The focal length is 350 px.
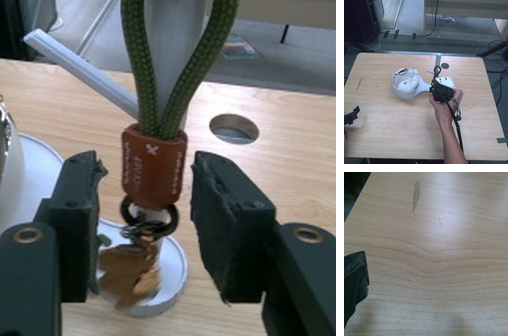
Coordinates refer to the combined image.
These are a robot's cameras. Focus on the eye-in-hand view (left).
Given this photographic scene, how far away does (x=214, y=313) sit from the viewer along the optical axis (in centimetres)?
22.7

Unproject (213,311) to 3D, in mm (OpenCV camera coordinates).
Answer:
(28, 92, 228)

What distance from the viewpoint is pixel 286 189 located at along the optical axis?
0.313 metres

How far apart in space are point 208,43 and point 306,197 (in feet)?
0.811

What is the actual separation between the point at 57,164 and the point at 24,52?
4.573ft

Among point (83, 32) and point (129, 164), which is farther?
point (83, 32)

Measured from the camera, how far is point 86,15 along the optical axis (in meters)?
2.068

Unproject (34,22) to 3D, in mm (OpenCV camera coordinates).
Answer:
(-625, -681, 1525)

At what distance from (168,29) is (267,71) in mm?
1786

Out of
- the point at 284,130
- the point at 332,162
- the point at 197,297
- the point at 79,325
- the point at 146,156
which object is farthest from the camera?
the point at 284,130

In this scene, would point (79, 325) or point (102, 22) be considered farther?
point (102, 22)

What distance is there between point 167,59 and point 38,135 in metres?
0.261

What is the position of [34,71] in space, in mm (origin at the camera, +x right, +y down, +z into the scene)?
(-165, -119, 404)

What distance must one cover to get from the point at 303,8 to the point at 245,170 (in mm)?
1298

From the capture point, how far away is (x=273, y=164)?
33.4cm

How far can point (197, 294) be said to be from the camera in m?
0.235

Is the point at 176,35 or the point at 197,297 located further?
the point at 197,297

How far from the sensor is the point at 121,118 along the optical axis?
35.8 centimetres

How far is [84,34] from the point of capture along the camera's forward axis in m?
1.879

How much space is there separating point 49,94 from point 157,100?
312mm

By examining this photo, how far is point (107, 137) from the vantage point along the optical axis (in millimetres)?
334

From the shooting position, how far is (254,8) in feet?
4.538

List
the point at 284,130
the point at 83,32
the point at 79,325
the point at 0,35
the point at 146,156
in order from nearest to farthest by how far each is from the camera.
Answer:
the point at 146,156, the point at 79,325, the point at 284,130, the point at 0,35, the point at 83,32
